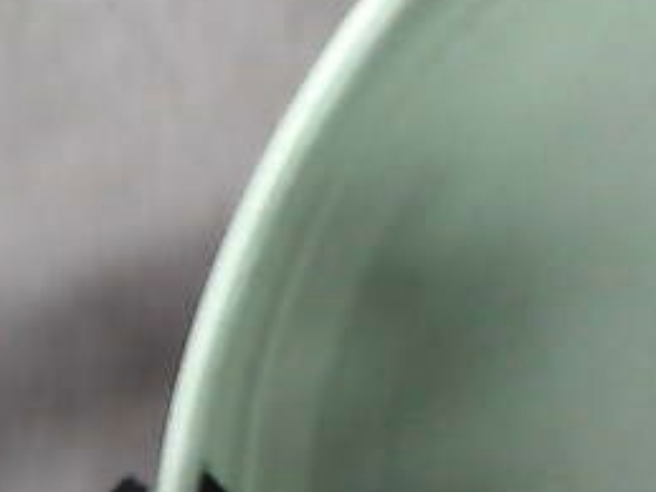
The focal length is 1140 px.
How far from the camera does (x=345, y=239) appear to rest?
0.433 feet

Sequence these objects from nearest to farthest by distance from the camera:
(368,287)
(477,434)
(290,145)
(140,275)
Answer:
1. (290,145)
2. (368,287)
3. (477,434)
4. (140,275)

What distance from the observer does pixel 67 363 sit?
47.7 centimetres

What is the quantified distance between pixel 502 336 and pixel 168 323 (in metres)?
0.353

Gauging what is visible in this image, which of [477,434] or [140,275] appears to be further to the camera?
[140,275]

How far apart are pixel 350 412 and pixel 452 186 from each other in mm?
31

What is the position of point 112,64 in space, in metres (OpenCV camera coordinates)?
(-0.122, -0.103, 0.639)

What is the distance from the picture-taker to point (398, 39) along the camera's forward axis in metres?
0.119

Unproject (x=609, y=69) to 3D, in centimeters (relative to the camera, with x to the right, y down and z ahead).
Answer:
(3.2, -2.0, 13.8)

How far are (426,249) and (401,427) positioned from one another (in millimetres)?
27

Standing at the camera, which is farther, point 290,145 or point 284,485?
point 284,485

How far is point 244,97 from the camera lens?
612mm

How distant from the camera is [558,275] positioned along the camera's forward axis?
0.500 feet

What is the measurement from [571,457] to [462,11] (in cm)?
7.3

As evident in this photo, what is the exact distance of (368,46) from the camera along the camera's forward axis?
10.1 cm

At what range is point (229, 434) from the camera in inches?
4.93

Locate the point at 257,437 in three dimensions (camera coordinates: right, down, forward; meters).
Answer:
(-0.008, 0.022, 0.133)

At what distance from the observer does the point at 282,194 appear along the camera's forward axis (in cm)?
10.2

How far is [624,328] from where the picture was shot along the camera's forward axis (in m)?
0.161

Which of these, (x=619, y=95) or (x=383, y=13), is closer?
(x=383, y=13)

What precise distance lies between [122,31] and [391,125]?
563 mm

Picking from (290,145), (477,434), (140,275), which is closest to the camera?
(290,145)

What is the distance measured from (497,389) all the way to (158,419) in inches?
12.40
